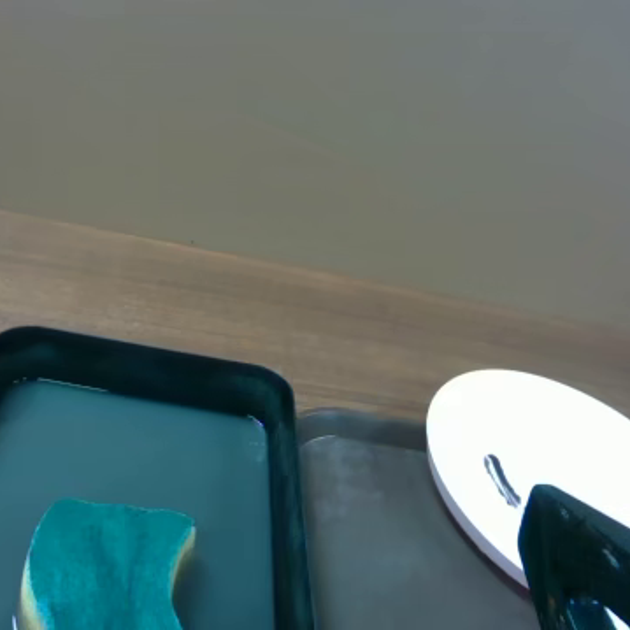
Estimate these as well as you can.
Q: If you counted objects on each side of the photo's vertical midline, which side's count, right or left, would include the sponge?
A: Left.
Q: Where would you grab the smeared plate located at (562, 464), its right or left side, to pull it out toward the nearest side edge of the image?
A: Right.
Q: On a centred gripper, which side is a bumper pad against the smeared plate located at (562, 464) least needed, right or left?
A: Left.
